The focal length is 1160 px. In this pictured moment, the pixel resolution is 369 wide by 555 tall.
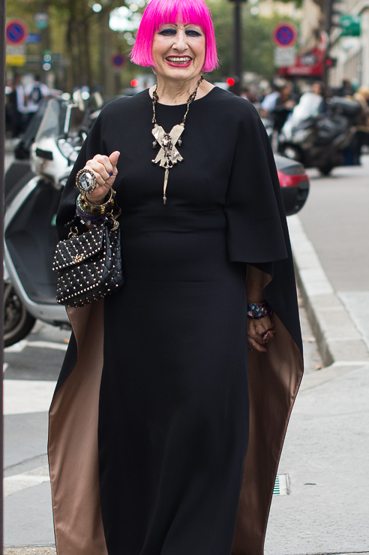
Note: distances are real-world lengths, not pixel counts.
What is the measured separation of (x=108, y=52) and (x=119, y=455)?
57771mm

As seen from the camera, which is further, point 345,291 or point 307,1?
point 307,1

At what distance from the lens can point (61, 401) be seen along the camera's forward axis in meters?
3.71

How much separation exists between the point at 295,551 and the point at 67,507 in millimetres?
838

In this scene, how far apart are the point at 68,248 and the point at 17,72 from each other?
39284 mm

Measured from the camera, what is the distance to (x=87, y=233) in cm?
347

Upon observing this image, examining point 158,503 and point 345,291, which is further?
point 345,291

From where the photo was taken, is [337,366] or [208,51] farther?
[337,366]

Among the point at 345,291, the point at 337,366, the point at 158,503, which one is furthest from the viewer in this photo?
the point at 345,291

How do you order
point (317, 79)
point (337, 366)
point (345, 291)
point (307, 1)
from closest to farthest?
point (337, 366) < point (345, 291) < point (317, 79) < point (307, 1)

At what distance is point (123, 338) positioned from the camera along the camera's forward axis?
351 cm

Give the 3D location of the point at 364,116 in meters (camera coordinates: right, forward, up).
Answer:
(3.80, 24.38, 3.39)

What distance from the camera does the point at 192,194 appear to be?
3387 mm

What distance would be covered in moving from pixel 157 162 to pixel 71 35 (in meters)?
47.9

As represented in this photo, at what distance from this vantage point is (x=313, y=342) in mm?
8093

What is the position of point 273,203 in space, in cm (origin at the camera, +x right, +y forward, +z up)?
(27, 347, 22)

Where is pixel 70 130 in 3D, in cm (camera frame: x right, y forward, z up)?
(-77, 780, 99)

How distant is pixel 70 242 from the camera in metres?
3.51

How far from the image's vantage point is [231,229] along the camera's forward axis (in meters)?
3.44

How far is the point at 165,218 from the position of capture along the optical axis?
341 cm

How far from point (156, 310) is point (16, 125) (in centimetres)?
2405

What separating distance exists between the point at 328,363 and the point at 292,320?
11.5 feet

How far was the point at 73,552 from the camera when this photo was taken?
3735 mm
